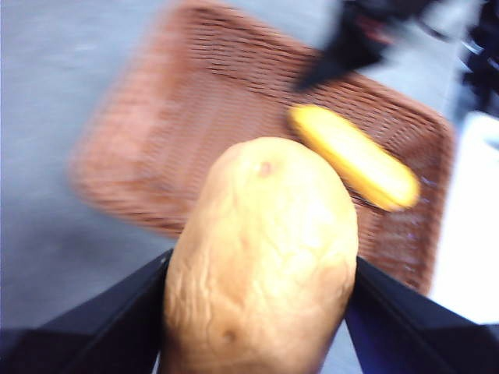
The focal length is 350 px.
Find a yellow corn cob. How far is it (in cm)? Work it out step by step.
Pixel: (387, 183)
Edge pixels: (291, 107), (413, 204)
Size in pixels = √((413 − 291)² + (204 − 107)²) = 156 px
True size ≈ 16.1 cm
Distance from the camera = focal length × true size / size in pixels = 350 × 16.1 / 156 = 36.1 cm
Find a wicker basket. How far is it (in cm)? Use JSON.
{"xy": [207, 86], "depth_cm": 41.4}
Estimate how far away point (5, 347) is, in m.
0.07
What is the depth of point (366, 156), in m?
0.36
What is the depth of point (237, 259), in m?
0.10
